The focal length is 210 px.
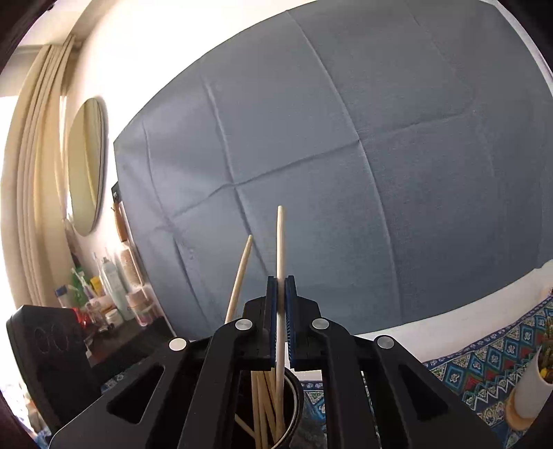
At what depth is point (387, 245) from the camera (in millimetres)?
274

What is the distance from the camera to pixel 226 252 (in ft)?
1.231

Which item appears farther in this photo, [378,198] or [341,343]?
[378,198]

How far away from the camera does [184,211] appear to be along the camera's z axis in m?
0.394

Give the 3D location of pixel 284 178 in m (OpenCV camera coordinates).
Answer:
(0.013, -0.077, 0.308)

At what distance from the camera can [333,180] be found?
284 mm

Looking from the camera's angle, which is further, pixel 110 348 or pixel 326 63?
pixel 110 348

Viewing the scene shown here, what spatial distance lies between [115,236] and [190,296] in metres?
0.350

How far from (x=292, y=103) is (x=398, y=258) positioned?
0.911 feet

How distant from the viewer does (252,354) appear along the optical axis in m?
0.068

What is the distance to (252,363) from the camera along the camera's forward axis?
67mm

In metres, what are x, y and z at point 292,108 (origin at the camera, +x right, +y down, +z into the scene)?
(0.025, -0.181, 0.282)

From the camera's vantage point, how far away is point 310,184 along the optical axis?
0.972 feet

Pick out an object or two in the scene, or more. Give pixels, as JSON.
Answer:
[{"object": "white cup", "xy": [532, 383]}]

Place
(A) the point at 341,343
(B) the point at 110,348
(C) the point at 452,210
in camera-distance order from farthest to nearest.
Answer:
(B) the point at 110,348 → (C) the point at 452,210 → (A) the point at 341,343

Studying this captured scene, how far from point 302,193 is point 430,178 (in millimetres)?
190

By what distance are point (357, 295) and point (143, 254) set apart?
1.691 ft

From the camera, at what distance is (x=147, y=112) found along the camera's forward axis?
1.279ft
